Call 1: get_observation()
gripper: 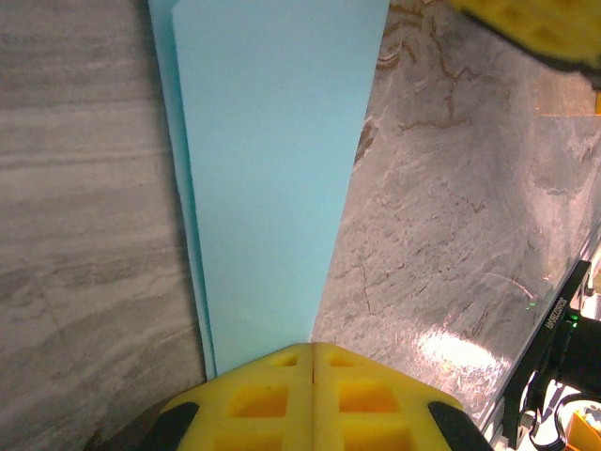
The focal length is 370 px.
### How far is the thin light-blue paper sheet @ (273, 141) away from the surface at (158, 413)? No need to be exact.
6cm

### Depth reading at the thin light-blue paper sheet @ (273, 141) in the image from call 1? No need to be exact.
7cm

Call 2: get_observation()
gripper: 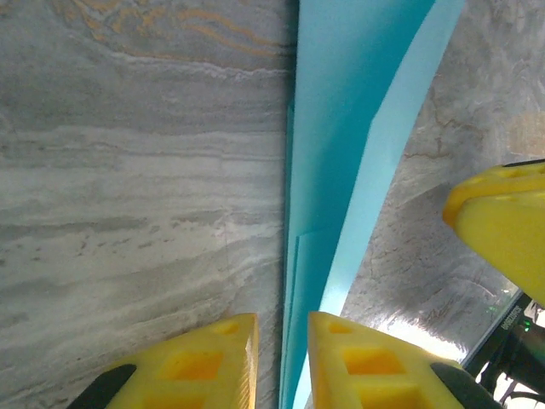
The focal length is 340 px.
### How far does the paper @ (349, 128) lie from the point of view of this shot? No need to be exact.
11cm

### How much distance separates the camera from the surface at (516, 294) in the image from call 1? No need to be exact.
23cm

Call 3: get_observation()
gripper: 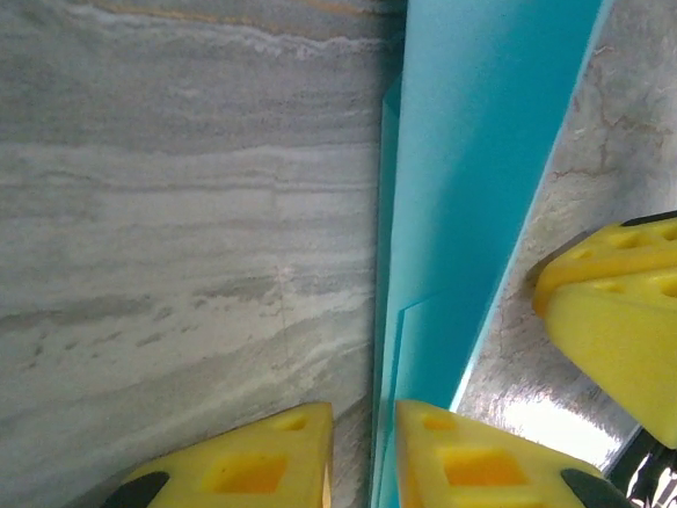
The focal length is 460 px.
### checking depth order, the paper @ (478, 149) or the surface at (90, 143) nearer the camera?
The surface at (90, 143)

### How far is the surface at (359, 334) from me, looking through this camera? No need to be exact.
9cm

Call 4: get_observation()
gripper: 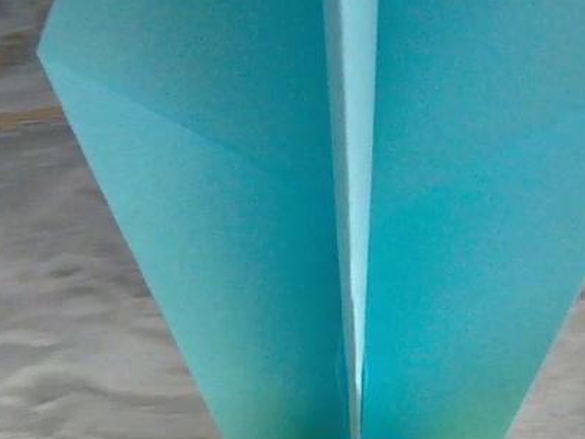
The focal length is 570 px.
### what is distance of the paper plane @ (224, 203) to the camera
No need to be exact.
7cm

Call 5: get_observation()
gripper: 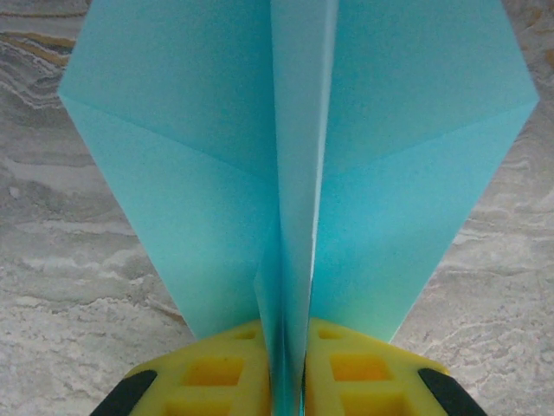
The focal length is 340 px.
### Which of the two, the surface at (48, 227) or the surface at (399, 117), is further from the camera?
The surface at (48, 227)

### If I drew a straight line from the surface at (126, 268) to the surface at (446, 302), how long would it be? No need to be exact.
10cm

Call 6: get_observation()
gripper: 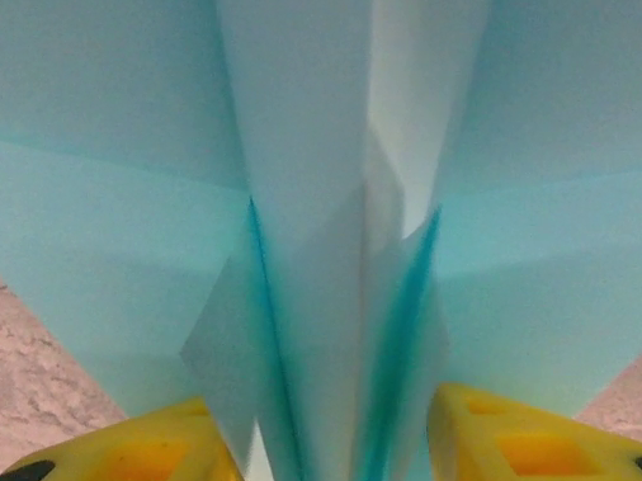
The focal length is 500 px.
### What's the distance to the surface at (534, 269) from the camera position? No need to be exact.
8cm

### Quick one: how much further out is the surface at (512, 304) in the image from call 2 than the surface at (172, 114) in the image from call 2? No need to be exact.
27cm

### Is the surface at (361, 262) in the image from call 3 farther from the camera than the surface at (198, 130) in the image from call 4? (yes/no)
Yes

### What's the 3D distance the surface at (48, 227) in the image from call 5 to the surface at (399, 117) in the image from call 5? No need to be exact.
9cm

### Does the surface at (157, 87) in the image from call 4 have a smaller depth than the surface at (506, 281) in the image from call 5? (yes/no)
Yes

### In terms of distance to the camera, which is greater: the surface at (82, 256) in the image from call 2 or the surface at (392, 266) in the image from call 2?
The surface at (392, 266) in the image from call 2

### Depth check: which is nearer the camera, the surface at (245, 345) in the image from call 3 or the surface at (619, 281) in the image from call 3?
The surface at (245, 345) in the image from call 3

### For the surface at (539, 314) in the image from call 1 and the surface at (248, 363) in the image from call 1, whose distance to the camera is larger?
The surface at (539, 314) in the image from call 1

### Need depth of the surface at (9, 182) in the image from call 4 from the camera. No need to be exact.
13cm

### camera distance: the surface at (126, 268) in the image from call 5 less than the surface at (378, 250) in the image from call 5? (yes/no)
No

